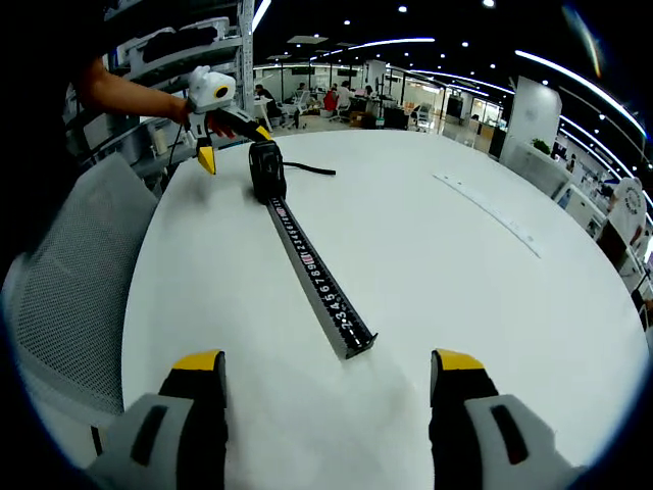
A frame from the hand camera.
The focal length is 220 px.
In the real scene, point (274, 357) and point (288, 396) are separated by 3.3 cm, point to point.
From the lens, point (297, 407) is about 12.2 cm away.
The camera is separated from the case at pixel (265, 167) by 27.7 cm.
Looking through the camera, point (274, 357) is about 15.0 cm away.
The estimated distance from point (262, 236) to the case at pixel (265, 167) is 10.1 cm.
The depth of point (199, 368) is 7.5 cm.
Along the viewing axis, point (424, 93) lies beyond point (288, 396) by 448.2 cm.
Point (409, 402) has a depth from the camera of 12.4 cm.
